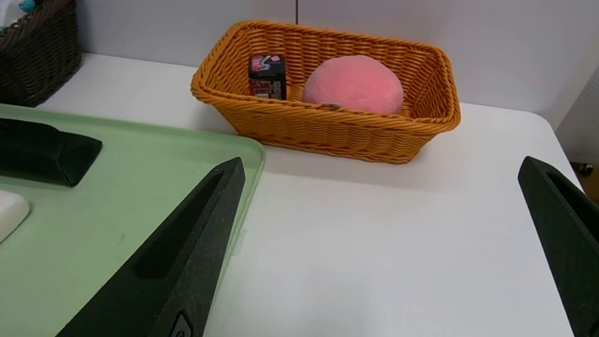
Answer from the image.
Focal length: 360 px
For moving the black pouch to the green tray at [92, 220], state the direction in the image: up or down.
Down

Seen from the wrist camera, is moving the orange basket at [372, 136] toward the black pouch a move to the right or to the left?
Left

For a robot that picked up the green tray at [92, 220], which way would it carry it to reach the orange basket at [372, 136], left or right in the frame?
Right

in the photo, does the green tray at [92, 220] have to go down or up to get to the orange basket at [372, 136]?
Up

